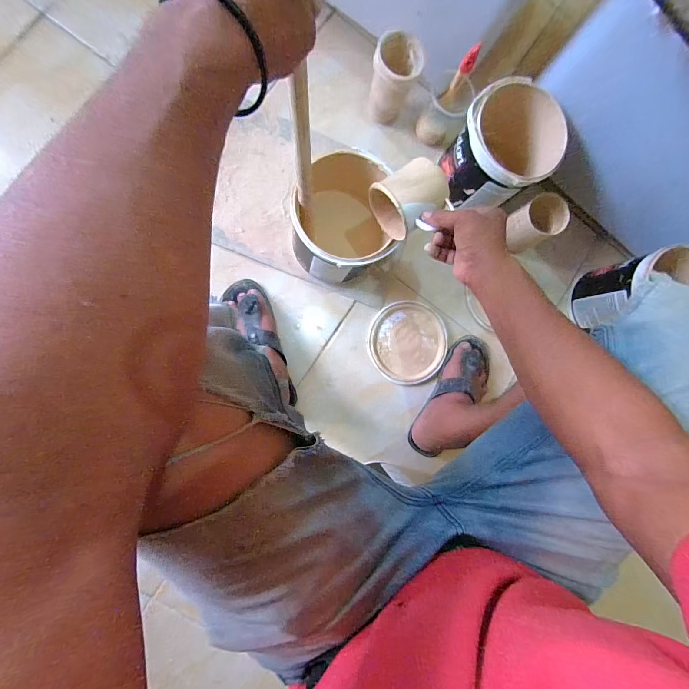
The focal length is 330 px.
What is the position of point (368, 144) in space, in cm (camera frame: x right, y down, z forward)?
(5.2, -43.7, 72.7)

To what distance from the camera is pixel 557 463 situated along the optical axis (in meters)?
0.38

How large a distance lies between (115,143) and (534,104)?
75.9 cm

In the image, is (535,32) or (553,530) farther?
(535,32)

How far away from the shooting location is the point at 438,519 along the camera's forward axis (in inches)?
14.56

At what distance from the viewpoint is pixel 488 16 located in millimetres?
603

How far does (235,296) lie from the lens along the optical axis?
0.66m

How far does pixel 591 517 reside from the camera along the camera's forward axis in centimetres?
34.8

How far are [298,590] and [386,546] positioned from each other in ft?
0.39

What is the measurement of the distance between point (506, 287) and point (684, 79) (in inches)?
22.88

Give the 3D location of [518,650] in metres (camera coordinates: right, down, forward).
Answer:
(0.102, 0.179, 0.195)

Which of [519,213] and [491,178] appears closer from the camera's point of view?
[491,178]

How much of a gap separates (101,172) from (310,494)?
0.23 m

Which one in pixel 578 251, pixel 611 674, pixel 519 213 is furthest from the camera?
pixel 578 251

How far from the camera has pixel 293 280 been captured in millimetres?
696

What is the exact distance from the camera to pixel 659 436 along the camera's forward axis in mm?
280

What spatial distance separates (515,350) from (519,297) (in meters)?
0.06

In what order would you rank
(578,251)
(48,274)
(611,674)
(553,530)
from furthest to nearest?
(578,251) → (553,530) → (611,674) → (48,274)

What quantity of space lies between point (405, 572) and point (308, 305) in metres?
0.50

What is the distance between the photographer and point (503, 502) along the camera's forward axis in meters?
0.38

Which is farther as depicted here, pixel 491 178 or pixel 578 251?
pixel 578 251

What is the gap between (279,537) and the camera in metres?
0.23

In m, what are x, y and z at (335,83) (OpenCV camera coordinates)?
(-0.019, -0.570, 0.727)
